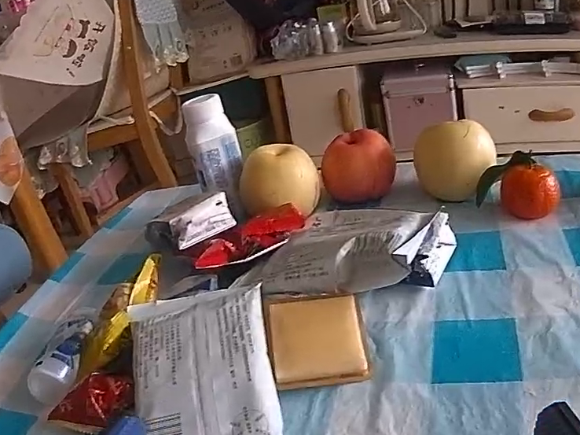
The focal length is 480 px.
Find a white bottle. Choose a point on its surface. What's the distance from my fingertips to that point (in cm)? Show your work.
Where the fingertips would meet: at (343, 409), depth ≈ 12.9 cm
White bottle: at (213, 145), depth ≈ 45.2 cm
Ahead = object depth - fingertip depth = 45.2 - 12.9 = 32.3 cm
Right of the fingertips ≈ -12.5 cm
Down from the fingertips ≈ -16.6 cm
Total distance = sqrt(ahead^2 + right^2 + down^2) = sqrt(32.3^2 + (-12.5)^2 + (-16.6)^2) = 38.4 cm
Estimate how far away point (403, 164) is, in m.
0.545
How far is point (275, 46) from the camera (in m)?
1.331
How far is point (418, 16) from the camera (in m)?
1.431
